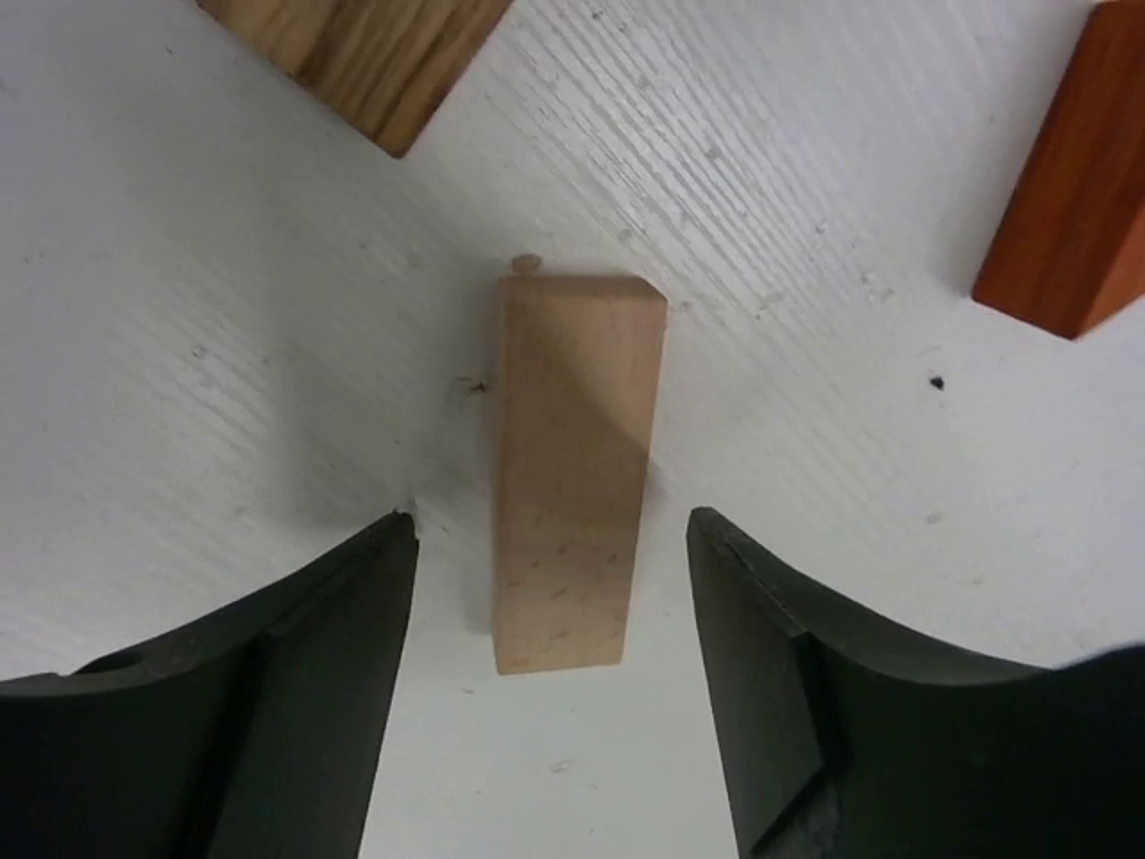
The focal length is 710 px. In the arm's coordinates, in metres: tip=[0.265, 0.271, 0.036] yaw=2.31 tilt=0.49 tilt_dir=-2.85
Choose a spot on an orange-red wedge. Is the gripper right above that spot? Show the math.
Orange-red wedge: at (1074, 197)
Spot straight below the gripper: (551, 526)
Offset right in the picture ≈ 0.100 m
Offset up in the picture ≈ 0.063 m
Picture right, in the arm's axes = (cos(yaw), sin(yaw)) = (cos(2.31), sin(2.31)) = (-0.674, 0.739)
Picture up, in the arm's axes = (-sin(yaw), cos(yaw)) = (-0.739, -0.674)
Move = offset right × picture right + offset up × picture up = 0.100 × (-0.674, 0.739) + 0.063 × (-0.739, -0.674) = (-0.114, 0.031) m
Target = tip + move = (0.265, 0.271) + (-0.114, 0.031) = (0.151, 0.302) m
Length of the move = √((-0.114)² + 0.031²) = 0.118 m
Lined up (within 0.02 m)? 0.118 ≥ 0.02, so no
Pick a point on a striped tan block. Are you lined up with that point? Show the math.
Striped tan block: at (360, 56)
Spot straight below the gripper: (551, 526)
Offset right in the picture ≈ -0.026 m
Offset up in the picture ≈ 0.086 m
Picture right, in the arm's axes = (cos(yaw), sin(yaw)) = (cos(2.31), sin(2.31)) = (-0.674, 0.739)
Picture up, in the arm's axes = (-sin(yaw), cos(yaw)) = (-0.739, -0.674)
Move = offset right × picture right + offset up × picture up = -0.026 × (-0.674, 0.739) + 0.086 × (-0.739, -0.674) = (-0.046, -0.077) m
Target = tip + move = (0.265, 0.271) + (-0.046, -0.077) = (0.219, 0.194) m
Length of the move = √((-0.046)² + (-0.077)²) = 0.090 m
Lined up (within 0.02 m)? 0.090 ≥ 0.02, so no
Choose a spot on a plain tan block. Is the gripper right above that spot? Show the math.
Plain tan block: at (576, 466)
Spot straight below the gripper: (551, 526)
Offset right in the picture ≈ 0.004 m
Offset up in the picture ≈ 0.016 m
Picture right, in the arm's axes = (cos(yaw), sin(yaw)) = (cos(2.31), sin(2.31)) = (-0.674, 0.739)
Picture up, in the arm's axes = (-sin(yaw), cos(yaw)) = (-0.739, -0.674)
Move = offset right × picture right + offset up × picture up = 0.004 × (-0.674, 0.739) + 0.016 × (-0.739, -0.674) = (-0.015, -0.008) m
Target = tip + move = (0.265, 0.271) + (-0.015, -0.008) = (0.250, 0.263) m
Length of the move = √((-0.015)² + (-0.008)²) = 0.017 m
Lined up (within 0.02 m)? 0.017 < 0.02, so yes
